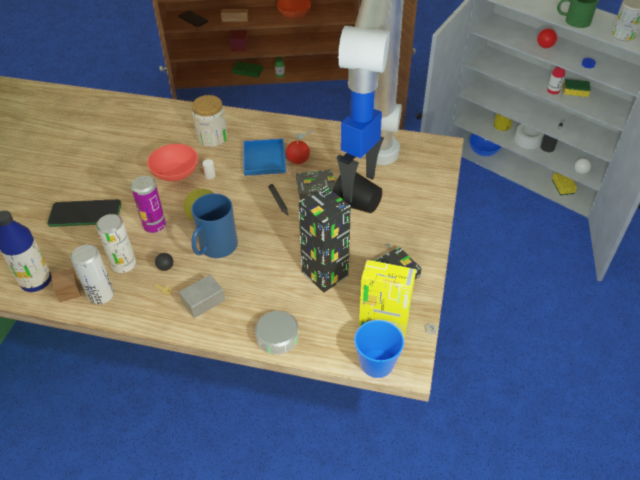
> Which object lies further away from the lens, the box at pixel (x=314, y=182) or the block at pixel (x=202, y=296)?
Between the box at pixel (x=314, y=182) and the block at pixel (x=202, y=296), the greater distance from the camera belongs to the box.
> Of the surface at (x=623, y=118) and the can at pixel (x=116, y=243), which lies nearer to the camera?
In the comparison between the surface at (x=623, y=118) and the can at pixel (x=116, y=243), the closer to the camera is the can at pixel (x=116, y=243).
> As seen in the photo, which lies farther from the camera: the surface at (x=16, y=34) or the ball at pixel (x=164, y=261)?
Of the surface at (x=16, y=34) and the ball at pixel (x=164, y=261), the camera is farther from the surface at (x=16, y=34).
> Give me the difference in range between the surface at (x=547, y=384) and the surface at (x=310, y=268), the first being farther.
The depth gap between the surface at (x=310, y=268) and the farther surface at (x=547, y=384) is 2.2ft.
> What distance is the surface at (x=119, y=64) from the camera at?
The camera sees the surface at (x=119, y=64) at a depth of 10.8ft.
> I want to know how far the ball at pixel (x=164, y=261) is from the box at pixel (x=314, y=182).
From the ball at pixel (x=164, y=261) to the box at pixel (x=314, y=182) it is 1.3ft.
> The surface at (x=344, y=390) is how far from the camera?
The camera is separated from the surface at (x=344, y=390) by 6.7ft.
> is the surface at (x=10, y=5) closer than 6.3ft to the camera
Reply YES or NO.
NO
